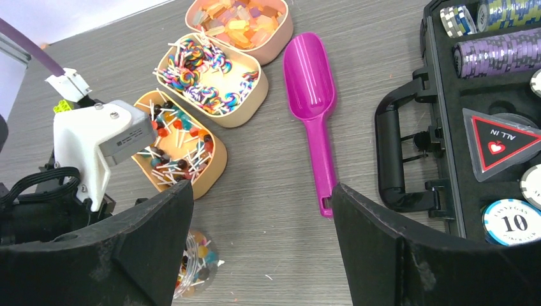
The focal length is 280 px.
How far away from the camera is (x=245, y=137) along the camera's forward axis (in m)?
0.39

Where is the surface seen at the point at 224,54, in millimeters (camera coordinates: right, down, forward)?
(-67, -162, 437)

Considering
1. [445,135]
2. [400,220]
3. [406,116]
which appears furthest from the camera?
[406,116]

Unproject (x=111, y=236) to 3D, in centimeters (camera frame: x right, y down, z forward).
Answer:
(-4.3, 2.2, 7.6)

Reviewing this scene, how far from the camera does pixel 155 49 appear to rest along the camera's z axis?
53.6 cm

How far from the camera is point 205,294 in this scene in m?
0.33

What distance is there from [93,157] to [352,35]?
1.182 feet

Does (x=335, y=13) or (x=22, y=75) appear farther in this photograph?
(x=22, y=75)

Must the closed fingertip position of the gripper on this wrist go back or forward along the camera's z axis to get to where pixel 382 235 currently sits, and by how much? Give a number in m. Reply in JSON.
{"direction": "back", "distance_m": 0.063}

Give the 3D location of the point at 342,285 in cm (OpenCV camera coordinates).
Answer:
(7.8, 13.4, 28.6)

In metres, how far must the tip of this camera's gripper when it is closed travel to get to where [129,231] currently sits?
0.08

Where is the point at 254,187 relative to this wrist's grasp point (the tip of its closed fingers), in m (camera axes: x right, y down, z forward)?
(-0.014, 0.022, 0.211)

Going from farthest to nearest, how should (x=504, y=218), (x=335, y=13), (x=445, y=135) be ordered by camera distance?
(x=335, y=13)
(x=445, y=135)
(x=504, y=218)

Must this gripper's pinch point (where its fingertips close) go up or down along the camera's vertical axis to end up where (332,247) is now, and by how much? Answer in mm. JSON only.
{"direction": "down", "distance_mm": 82}

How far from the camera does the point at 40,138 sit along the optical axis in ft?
1.87

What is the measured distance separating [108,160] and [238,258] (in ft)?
0.69

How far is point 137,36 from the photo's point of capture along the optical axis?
57.3 centimetres

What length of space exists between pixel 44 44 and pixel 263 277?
32.82 inches

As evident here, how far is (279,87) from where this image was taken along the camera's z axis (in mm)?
402

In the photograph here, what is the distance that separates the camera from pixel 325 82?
13.35 inches

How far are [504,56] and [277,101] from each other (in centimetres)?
24.8

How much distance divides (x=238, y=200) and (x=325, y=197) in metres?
0.12

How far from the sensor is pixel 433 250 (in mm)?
61

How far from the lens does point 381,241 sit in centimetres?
8.7

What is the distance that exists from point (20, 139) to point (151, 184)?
0.41 m

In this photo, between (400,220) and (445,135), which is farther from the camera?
(445,135)
